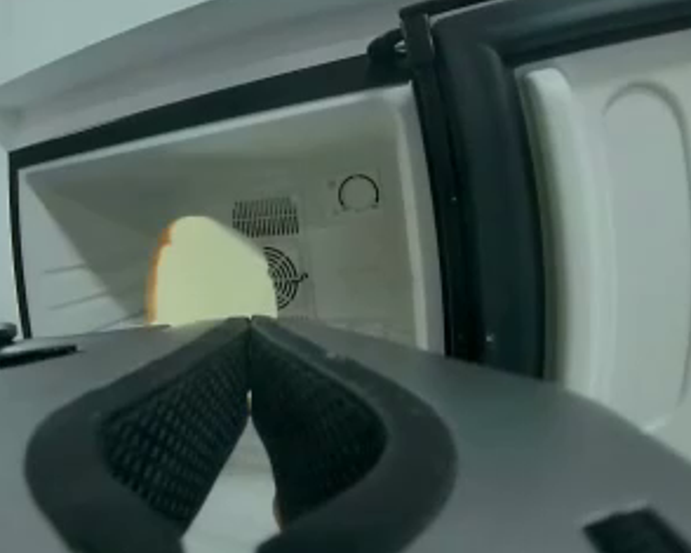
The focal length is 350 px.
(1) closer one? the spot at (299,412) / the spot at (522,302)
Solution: The spot at (299,412)
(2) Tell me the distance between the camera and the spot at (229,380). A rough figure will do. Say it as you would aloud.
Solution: Eleven centimetres
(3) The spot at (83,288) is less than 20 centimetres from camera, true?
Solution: No
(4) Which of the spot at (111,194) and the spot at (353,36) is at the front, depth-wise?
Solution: The spot at (111,194)
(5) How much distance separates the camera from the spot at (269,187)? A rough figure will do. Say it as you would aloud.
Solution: Forty-one centimetres
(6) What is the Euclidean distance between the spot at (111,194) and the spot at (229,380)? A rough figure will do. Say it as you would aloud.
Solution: Thirty-five centimetres
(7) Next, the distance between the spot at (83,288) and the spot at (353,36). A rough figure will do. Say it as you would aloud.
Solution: Fifty-five centimetres
